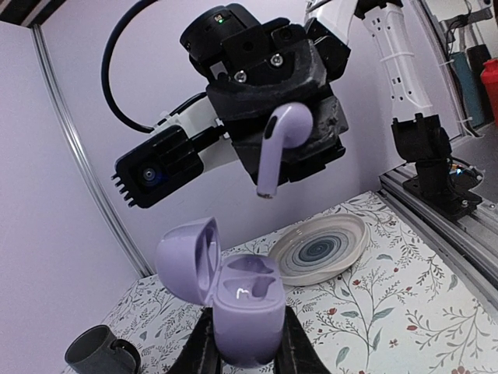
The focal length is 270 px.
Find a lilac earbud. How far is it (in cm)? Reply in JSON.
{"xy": [289, 126], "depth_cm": 7.7}
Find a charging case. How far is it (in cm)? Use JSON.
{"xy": [241, 286], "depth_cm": 7.6}
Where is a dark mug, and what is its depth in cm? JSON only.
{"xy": [97, 352], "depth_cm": 26.4}
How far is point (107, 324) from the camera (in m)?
0.516
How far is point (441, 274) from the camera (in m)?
0.246
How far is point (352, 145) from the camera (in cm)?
61.0
